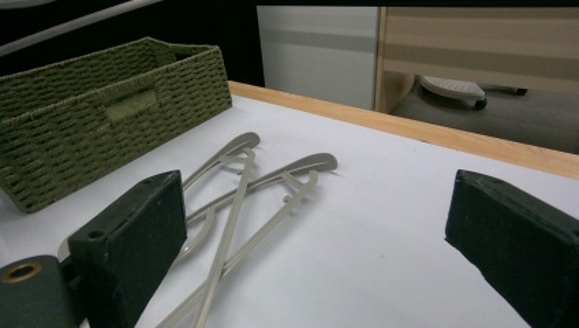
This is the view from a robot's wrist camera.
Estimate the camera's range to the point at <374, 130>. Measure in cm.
The depth is 47.7 centimeters.
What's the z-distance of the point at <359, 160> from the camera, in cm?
The depth is 41.5 centimeters.
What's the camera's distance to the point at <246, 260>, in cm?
The camera is 29.9 centimeters from the point at <246, 260>.
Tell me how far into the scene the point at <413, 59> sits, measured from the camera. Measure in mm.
1364 millimeters from the camera.
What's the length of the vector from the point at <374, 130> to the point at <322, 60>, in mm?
Close to 1235 millimeters.
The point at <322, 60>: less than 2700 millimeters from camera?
yep
